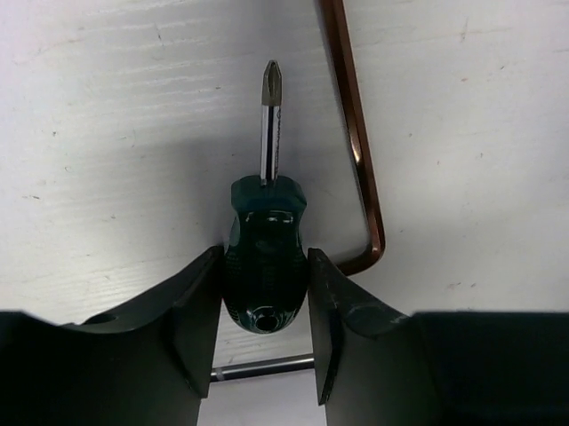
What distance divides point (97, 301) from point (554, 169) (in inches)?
8.10

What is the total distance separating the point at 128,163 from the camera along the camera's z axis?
12.1 centimetres

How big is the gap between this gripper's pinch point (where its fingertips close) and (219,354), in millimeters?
84

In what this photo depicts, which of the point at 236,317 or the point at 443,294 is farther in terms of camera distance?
the point at 443,294

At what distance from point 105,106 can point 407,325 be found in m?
0.11

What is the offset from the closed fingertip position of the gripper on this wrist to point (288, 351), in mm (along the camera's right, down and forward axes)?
(12, 63, 54)

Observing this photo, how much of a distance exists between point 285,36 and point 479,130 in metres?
0.08

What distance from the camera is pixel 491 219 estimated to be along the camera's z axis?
0.15 metres

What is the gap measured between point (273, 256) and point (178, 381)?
0.05 metres

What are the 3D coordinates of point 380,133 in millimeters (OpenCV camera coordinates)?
(36, -29, 123)

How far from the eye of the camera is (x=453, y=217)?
0.15 metres

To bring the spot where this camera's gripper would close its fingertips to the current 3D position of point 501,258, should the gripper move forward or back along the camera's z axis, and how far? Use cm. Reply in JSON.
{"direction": "forward", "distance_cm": 2.1}

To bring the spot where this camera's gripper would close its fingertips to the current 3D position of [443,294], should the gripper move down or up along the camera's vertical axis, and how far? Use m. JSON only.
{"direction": "down", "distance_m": 0.024}

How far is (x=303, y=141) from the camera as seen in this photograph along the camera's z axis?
12.2cm

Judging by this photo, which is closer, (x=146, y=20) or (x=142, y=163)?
(x=146, y=20)

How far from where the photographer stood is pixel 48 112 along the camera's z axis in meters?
0.11

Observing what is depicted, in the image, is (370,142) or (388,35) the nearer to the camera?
(388,35)

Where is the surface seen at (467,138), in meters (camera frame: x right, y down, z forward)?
(0.070, -0.029, 0.127)

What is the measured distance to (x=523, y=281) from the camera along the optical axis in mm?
184

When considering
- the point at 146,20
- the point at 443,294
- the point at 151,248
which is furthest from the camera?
the point at 443,294

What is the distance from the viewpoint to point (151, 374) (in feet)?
0.21

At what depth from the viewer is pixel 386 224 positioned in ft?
0.49

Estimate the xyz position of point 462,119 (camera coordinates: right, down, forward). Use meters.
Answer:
(0.065, -0.034, 0.123)

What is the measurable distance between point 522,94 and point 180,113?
0.12 m

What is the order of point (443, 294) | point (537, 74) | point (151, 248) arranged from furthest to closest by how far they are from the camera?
point (443, 294), point (151, 248), point (537, 74)

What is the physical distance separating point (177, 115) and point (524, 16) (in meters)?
0.11

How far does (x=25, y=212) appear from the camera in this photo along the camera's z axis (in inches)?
5.06
